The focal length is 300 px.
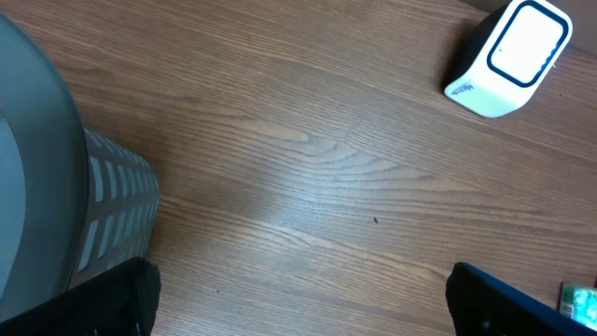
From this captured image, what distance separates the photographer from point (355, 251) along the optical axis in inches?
15.81

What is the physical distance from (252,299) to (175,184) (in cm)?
17.2

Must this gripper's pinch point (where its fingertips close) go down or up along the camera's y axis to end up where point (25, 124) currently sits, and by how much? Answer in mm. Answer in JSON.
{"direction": "up", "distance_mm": 49}

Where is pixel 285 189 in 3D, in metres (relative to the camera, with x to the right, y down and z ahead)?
(-0.018, 0.027, 0.390)

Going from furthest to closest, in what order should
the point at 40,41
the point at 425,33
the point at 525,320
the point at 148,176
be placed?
the point at 425,33
the point at 40,41
the point at 148,176
the point at 525,320

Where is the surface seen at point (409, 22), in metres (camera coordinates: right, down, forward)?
(0.155, -0.206, 0.424)

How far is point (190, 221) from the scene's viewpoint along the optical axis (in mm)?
371

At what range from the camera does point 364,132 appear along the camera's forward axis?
0.409 metres

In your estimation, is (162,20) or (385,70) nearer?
(162,20)

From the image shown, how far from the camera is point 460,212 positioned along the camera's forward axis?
1.401 feet

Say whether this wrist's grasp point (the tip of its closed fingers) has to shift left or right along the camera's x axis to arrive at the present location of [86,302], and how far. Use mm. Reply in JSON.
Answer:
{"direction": "left", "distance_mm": 47}

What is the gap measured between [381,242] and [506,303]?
349 mm

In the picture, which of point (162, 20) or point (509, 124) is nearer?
point (162, 20)

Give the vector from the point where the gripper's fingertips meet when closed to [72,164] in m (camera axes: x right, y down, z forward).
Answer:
(-0.082, -0.035, 0.013)

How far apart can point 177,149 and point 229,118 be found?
7.5 centimetres

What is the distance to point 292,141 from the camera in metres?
0.393

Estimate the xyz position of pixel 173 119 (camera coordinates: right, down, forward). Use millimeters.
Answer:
(-156, -61, 372)

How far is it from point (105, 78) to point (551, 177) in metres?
0.633

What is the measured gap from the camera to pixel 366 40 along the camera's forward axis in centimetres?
41.3

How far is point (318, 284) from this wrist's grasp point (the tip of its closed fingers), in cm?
32.0

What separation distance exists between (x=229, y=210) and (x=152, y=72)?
0.639 ft

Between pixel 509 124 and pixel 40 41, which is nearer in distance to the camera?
pixel 40 41

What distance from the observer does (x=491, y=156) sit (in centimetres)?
43.8

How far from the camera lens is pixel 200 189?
0.374 m

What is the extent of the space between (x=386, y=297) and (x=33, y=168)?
1.335 ft

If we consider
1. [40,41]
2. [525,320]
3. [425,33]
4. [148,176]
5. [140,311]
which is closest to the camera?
[525,320]

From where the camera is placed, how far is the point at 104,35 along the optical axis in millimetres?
363
